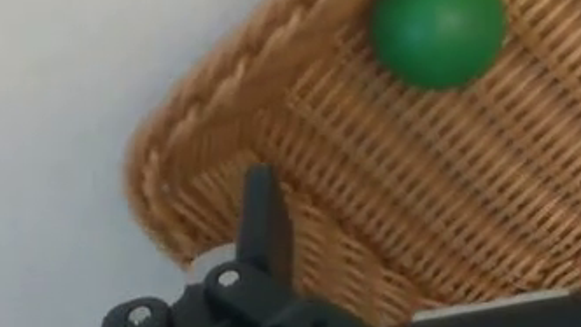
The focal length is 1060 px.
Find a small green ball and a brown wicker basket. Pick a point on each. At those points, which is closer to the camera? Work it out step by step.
Small green ball: at (440, 20), depth ≈ 33.0 cm
Brown wicker basket: at (298, 84), depth ≈ 38.9 cm
Compare the depths: 33.0 < 38.9
Closer to the camera: small green ball
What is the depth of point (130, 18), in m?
0.392
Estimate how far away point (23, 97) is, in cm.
41.5
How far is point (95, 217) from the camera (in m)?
0.446
